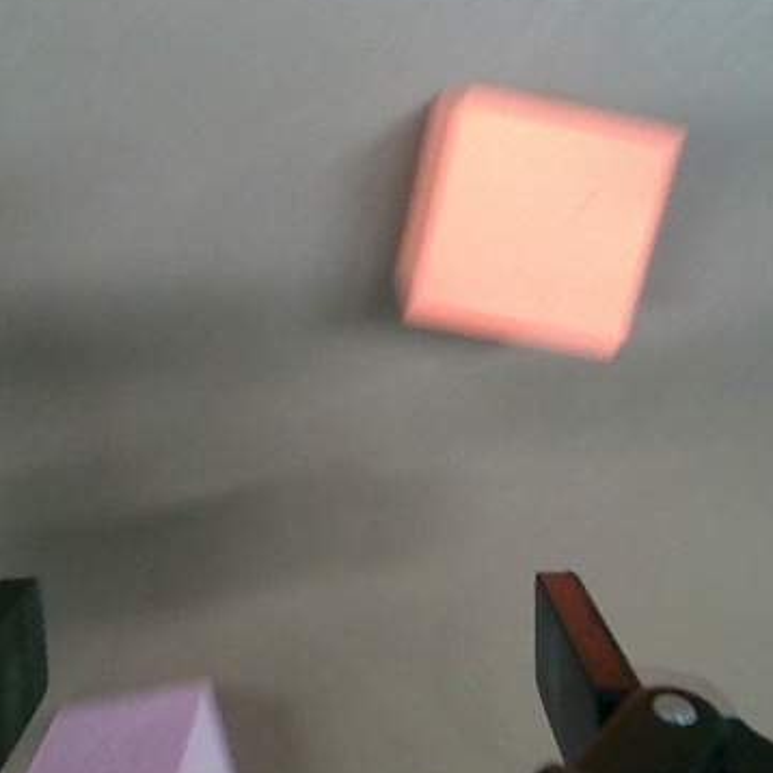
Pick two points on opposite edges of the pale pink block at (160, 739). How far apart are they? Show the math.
Actual size ≈ 6.6 cm
Edge pixels: (44, 739), (223, 739)
Apparent size = 223 − 44 = 179 px
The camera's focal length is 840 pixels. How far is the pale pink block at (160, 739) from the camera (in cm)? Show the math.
Distance from the camera = focal length × actual size ÷ apparent size = 840 × 6.6 ÷ 179 = 31.0 cm
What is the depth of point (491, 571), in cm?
30.5
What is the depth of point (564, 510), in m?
0.300
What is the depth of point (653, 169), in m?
0.210
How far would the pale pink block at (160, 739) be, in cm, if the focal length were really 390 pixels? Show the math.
Distance from the camera = focal length × actual size ÷ apparent size = 390 × 6.6 ÷ 179 = 14.4 cm
